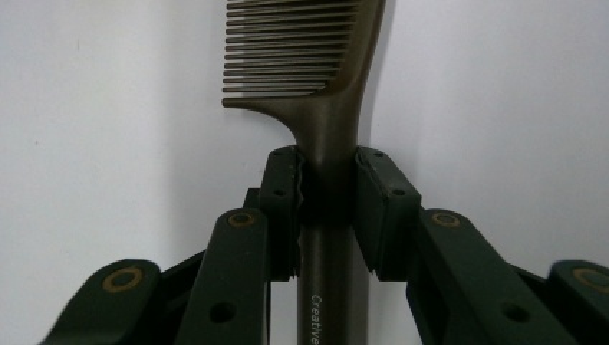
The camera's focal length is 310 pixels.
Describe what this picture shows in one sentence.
A black two-jawed gripper is around the handle of a dark brown comb, against a plain whitish surface.
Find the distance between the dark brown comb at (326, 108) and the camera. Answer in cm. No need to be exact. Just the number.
9
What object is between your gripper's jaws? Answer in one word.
Comb
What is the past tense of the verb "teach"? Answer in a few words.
It is "taught".
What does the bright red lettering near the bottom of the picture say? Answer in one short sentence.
The lettering is whitish, not bright red, and it reads "Creative".
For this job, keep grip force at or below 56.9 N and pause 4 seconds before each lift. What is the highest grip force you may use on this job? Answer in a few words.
56.9 N
